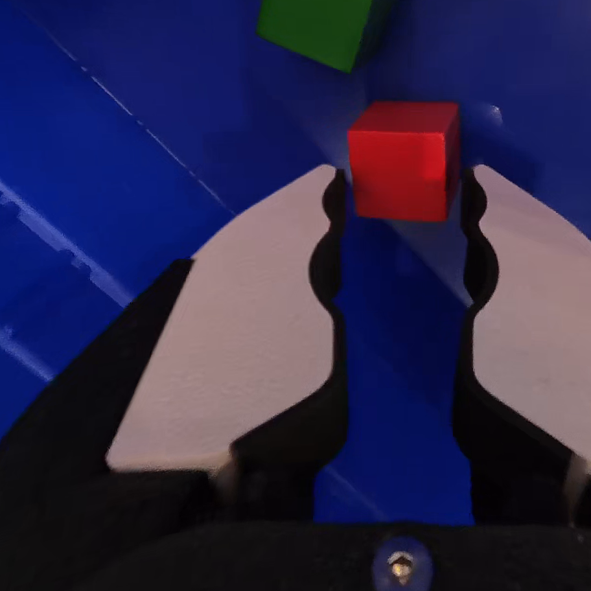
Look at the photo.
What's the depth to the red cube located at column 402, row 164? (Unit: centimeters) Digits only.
12.3
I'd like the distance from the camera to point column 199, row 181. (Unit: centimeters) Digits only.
18.9
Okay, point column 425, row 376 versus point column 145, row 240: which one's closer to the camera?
point column 145, row 240
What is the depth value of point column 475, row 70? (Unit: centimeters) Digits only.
12.8
